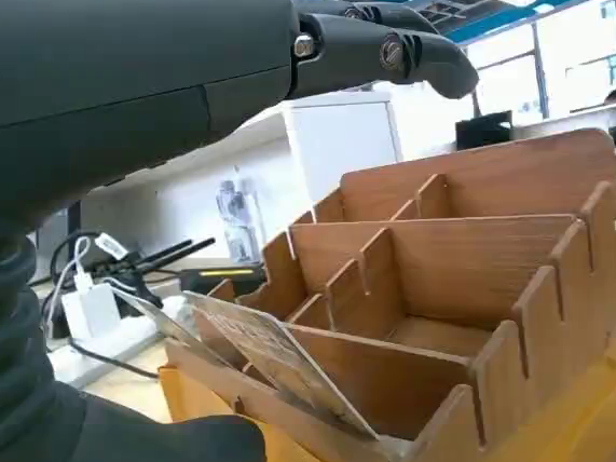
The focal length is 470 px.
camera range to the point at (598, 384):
0.15m
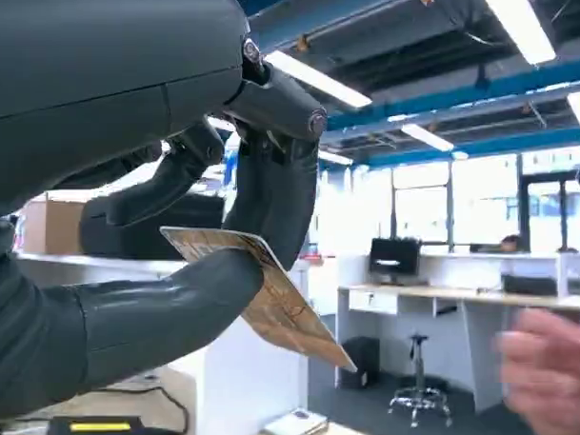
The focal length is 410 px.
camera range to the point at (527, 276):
2.07m
